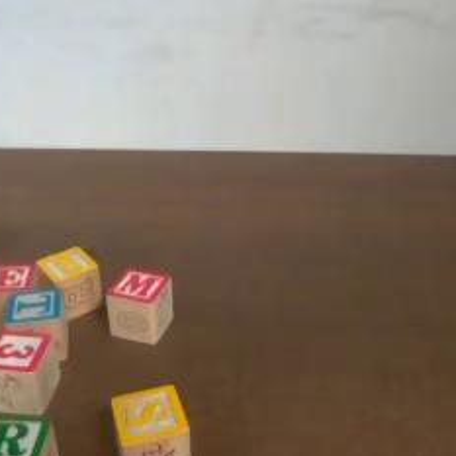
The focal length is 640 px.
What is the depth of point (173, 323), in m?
0.39
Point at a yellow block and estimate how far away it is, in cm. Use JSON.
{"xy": [149, 413], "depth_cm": 28.9}
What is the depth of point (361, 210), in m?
0.52
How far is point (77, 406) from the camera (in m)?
0.34
